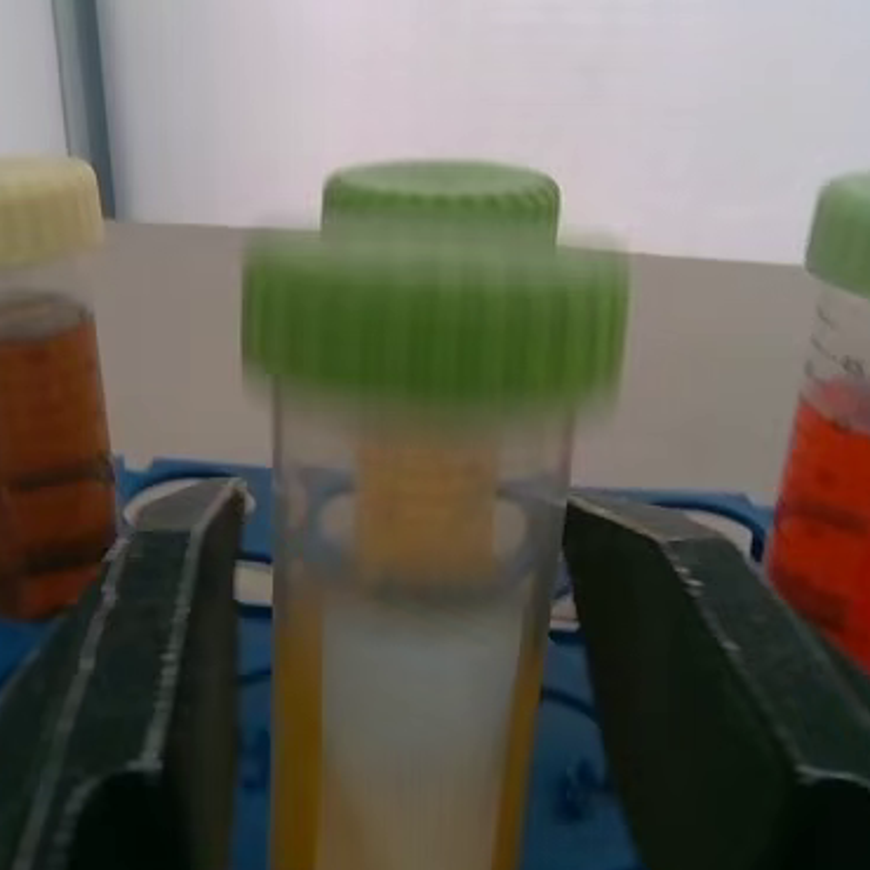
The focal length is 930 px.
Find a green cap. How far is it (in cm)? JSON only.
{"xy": [464, 328], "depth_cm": 6.8}
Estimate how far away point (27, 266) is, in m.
0.140
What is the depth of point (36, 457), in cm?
14.5
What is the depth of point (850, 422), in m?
0.125
